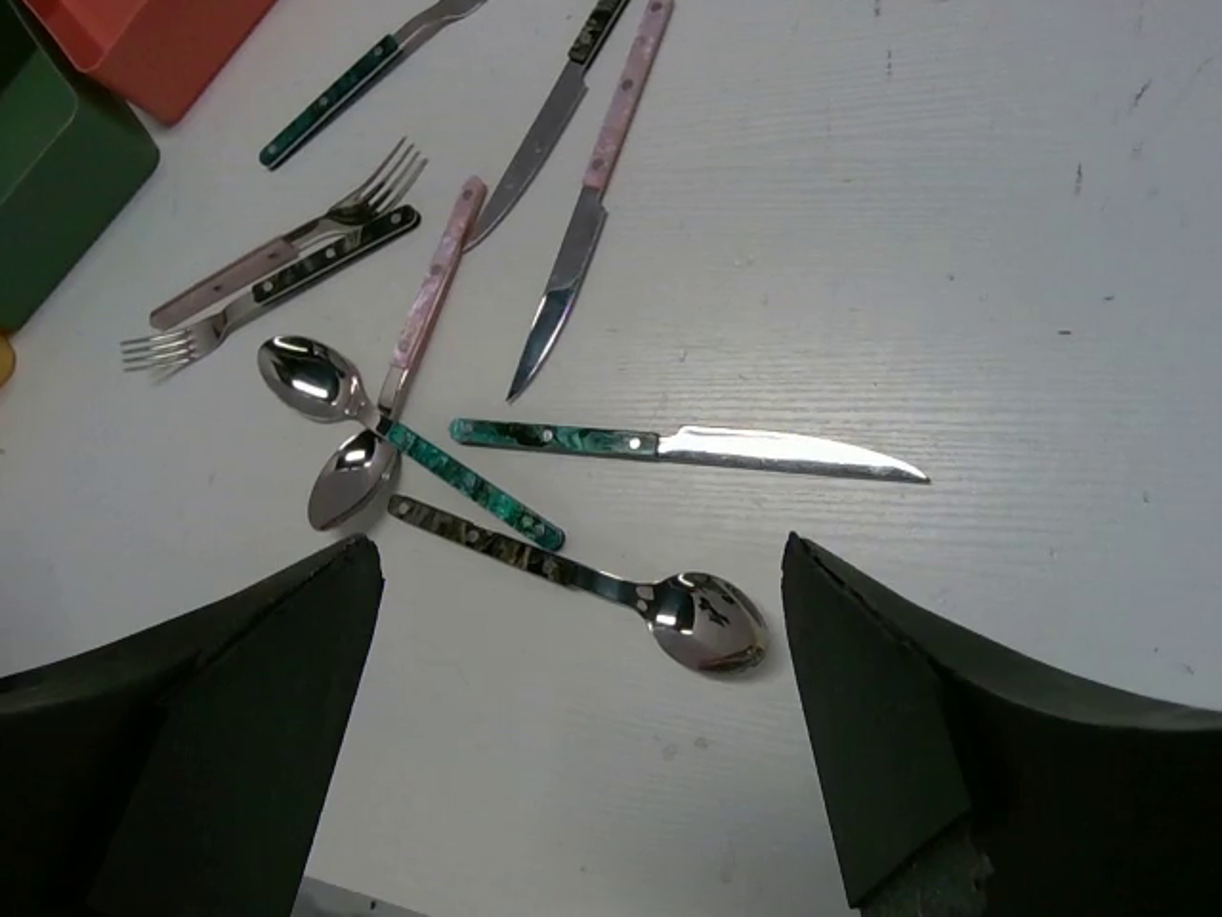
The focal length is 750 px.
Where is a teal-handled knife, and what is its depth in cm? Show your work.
Position in the image: (757, 449)
Opposite edges: (451, 424), (908, 463)
Apparent size = sqrt((908 - 451)**2 + (463 - 424)**2) = 459 px
Physical size ~ 22.7 cm
Distance = focal length * physical size / apparent size = 750 * 22.7 / 459 = 37.1 cm
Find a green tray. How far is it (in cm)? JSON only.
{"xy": [79, 153], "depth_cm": 47.8}
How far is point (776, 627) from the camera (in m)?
0.331
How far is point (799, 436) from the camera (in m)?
0.342
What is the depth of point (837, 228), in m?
0.352
